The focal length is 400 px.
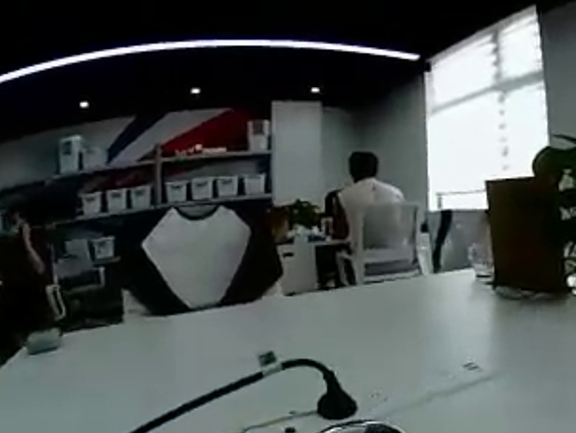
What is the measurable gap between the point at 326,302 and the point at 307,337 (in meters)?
0.24

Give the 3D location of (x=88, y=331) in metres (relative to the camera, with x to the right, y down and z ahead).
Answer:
(-0.475, 0.223, 0.808)

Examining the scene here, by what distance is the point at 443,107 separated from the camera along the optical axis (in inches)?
154.73

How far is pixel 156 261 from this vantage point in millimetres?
1078

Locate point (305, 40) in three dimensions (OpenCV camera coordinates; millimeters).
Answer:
(47, -1663, 3569)

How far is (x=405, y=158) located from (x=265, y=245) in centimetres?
382.7

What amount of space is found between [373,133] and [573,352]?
5.30 m

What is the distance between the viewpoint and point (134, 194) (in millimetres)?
4762

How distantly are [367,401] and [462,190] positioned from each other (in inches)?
146.39

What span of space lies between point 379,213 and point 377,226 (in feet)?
0.28

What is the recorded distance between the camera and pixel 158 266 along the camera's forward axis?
1.07m

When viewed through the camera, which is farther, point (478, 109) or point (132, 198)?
point (132, 198)

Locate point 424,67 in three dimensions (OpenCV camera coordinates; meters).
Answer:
(1.432, -1.769, 4.212)

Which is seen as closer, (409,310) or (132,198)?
(409,310)

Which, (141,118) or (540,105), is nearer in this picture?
(540,105)

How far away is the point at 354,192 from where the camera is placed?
266.1 centimetres

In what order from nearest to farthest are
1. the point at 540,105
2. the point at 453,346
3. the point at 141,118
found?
1. the point at 453,346
2. the point at 540,105
3. the point at 141,118

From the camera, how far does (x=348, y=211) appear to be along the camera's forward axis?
262.1cm

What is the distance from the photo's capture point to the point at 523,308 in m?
0.60

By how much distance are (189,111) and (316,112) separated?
1755 mm

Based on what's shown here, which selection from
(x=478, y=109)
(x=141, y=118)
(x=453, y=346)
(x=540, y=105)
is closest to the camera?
(x=453, y=346)

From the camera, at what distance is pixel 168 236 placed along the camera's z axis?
1126 millimetres

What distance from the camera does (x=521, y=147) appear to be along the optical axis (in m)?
2.86
